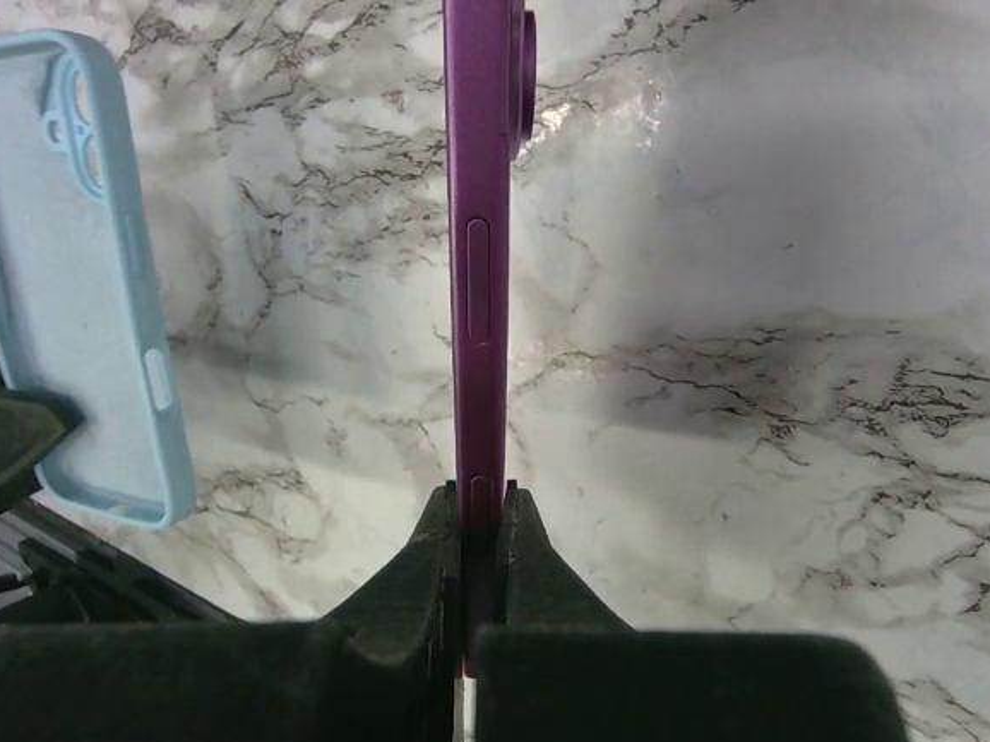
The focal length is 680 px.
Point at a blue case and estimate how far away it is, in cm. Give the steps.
Pixel: (57, 239)
Edge pixels: (20, 34), (107, 517)
Size in the image = sqrt((107 - 20)**2 + (517 - 34)**2) = 491 px
Physical size ~ 15.1 cm
Distance = focal length * physical size / size in the image = 680 * 15.1 / 491 = 20.9 cm
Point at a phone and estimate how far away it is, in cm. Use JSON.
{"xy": [487, 33], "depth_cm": 7.4}
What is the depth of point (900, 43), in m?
0.14
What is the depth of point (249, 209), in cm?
27.3
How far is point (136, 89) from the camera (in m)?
0.29
